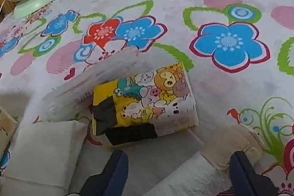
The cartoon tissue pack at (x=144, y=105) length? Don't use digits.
eight centimetres
